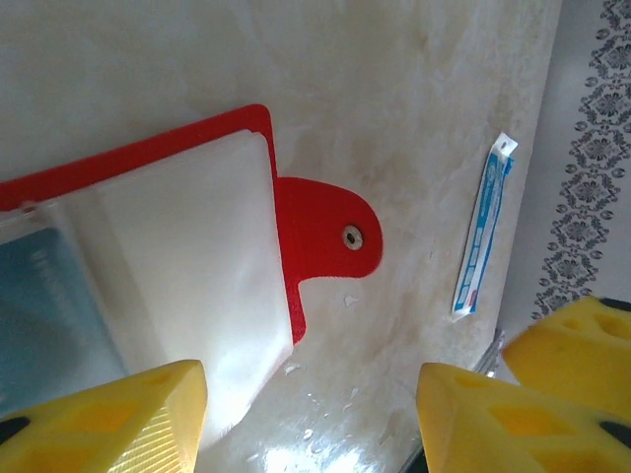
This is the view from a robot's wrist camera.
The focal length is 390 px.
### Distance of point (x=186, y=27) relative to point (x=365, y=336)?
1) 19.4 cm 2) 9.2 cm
1

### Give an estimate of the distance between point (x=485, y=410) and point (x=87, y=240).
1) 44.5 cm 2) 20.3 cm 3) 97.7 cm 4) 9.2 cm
4

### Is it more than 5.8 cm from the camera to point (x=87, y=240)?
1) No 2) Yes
2

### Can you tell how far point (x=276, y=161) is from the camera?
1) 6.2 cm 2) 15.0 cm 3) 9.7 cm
2

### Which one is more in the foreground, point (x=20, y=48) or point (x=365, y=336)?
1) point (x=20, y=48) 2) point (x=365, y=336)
1

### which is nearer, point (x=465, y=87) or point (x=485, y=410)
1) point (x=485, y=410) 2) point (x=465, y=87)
1

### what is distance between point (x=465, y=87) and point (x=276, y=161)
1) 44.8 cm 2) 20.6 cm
2

